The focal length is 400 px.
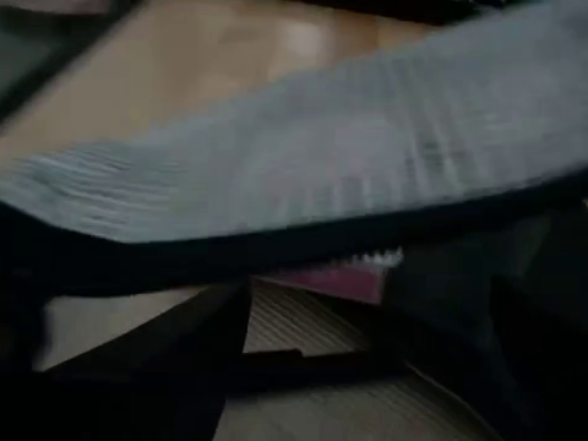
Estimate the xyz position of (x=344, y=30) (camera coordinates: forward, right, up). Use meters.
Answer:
(0.358, 0.047, 0.174)

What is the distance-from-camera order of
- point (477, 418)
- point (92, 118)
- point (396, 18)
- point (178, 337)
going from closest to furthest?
point (178, 337) < point (477, 418) < point (92, 118) < point (396, 18)

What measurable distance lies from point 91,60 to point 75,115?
0.218ft

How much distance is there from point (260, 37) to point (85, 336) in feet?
0.882

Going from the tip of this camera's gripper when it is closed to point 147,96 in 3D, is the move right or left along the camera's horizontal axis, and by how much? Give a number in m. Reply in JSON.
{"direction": "left", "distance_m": 0.110}

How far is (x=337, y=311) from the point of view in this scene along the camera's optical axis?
158 millimetres

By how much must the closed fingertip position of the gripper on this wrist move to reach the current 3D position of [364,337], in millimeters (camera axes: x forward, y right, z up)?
(43, 7, -26)

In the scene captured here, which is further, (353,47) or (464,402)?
(353,47)

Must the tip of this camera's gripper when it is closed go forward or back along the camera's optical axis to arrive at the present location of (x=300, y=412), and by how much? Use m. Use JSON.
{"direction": "forward", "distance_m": 0.024}

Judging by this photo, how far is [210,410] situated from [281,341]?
71 millimetres

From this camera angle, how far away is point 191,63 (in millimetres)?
287

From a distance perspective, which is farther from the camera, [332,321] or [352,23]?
[352,23]

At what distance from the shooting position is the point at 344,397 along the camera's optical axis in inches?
5.32

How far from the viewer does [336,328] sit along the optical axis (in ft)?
0.502

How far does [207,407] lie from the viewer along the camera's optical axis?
78 millimetres

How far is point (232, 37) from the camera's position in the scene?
323mm

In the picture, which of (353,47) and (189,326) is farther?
(353,47)

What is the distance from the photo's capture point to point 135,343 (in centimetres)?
6.9

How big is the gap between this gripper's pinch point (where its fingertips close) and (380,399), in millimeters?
52

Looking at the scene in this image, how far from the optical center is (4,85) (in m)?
0.250

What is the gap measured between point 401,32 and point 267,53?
0.143m

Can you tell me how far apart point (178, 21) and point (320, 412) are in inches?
12.60

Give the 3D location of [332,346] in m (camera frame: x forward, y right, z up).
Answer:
(0.148, 0.015, -0.047)

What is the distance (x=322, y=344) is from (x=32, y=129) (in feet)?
0.634

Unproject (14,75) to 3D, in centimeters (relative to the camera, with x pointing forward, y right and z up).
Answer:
(25.8, -17.1, 8.9)

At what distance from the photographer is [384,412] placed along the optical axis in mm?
132

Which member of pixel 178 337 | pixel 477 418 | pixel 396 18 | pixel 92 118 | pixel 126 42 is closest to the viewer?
pixel 178 337
